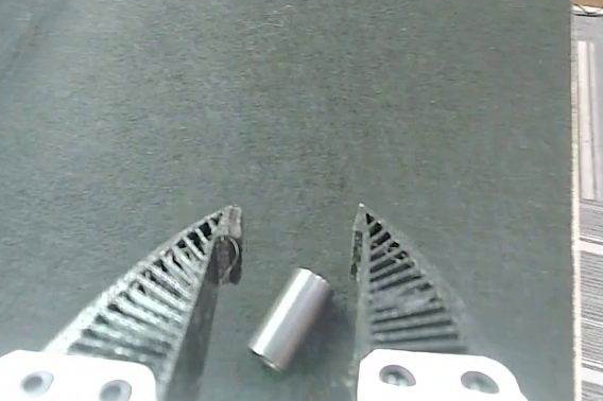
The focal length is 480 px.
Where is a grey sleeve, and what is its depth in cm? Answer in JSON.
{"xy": [292, 317], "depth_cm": 16.2}
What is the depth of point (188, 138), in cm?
23.0
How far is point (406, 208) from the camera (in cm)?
20.0
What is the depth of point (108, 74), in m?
0.258
